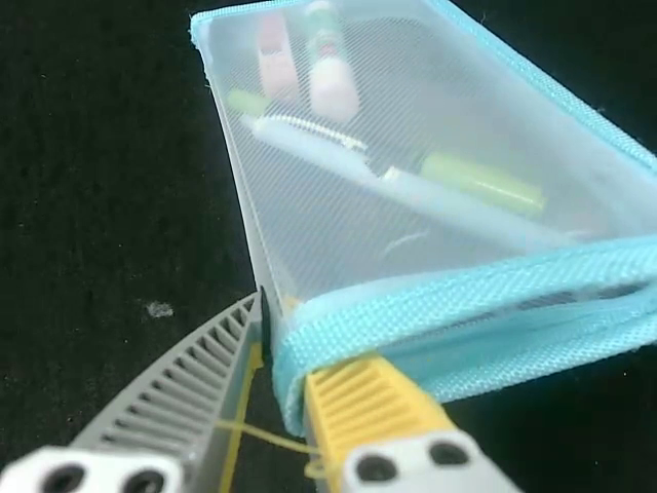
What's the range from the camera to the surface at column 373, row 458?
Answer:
About 75 mm.
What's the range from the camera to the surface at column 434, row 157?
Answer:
About 220 mm.
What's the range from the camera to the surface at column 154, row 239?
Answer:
About 277 mm.
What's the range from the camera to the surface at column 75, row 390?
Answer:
About 259 mm.
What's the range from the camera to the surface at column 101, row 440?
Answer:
About 82 mm.
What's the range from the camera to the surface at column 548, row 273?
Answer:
About 117 mm.
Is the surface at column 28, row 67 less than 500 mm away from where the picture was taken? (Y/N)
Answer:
Y.
